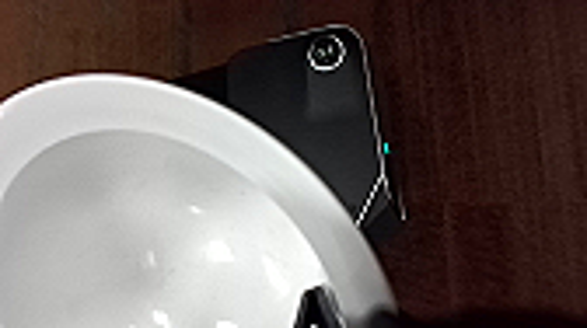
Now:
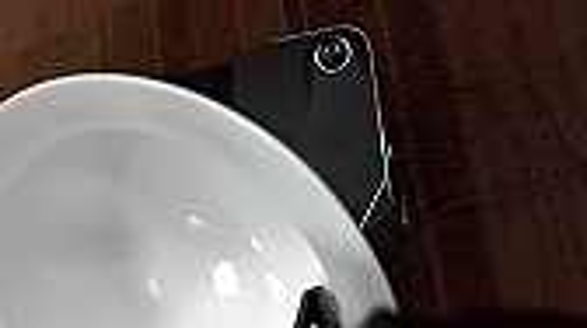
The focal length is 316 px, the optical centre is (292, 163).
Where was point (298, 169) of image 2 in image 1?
on the gripper
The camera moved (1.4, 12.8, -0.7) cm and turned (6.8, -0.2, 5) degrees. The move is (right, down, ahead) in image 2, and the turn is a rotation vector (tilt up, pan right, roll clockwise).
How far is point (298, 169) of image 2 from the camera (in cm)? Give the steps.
Match in image 1: it moves with the camera, so can't triangulate
Depth by eye ≈ 11.1 cm
